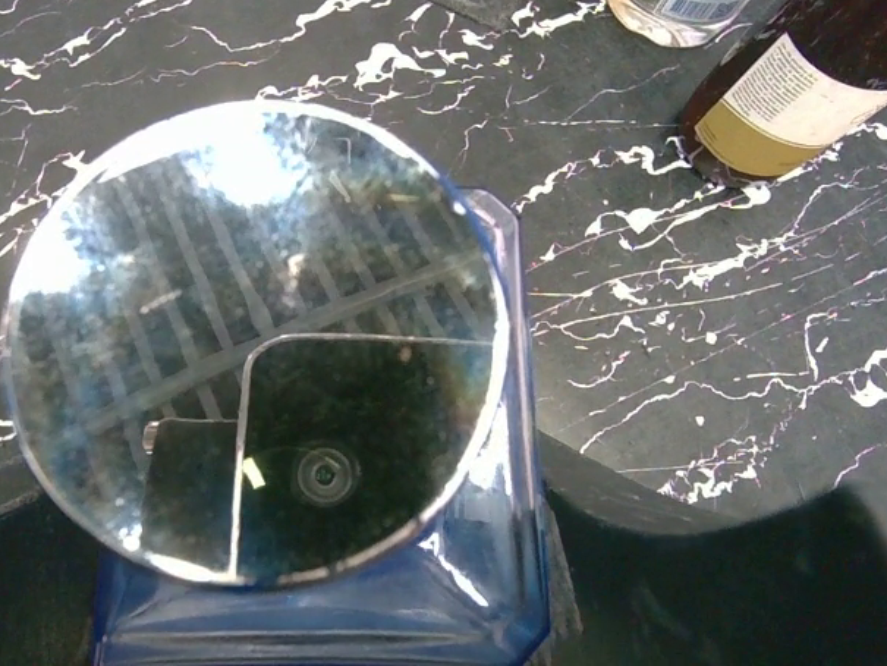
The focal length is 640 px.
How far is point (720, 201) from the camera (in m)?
0.39
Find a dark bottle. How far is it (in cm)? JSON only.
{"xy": [868, 27], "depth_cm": 26.6}
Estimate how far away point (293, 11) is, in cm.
41.7
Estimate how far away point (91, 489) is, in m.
0.07
